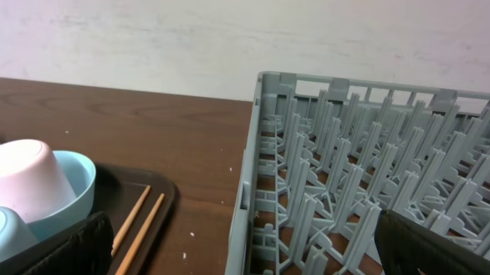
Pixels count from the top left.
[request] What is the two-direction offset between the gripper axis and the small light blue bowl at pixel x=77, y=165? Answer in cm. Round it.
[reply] 20 left and 10 down
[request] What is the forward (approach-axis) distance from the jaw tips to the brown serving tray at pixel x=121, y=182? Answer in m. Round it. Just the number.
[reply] 0.22
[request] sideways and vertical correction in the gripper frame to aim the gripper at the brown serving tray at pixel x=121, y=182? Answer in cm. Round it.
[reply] 15 left and 13 down
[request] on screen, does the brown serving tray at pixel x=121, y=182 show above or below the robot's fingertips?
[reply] above
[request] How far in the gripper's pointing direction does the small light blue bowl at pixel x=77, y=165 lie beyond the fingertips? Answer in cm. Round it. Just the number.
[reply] 21
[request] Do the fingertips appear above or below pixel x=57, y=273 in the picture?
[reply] above
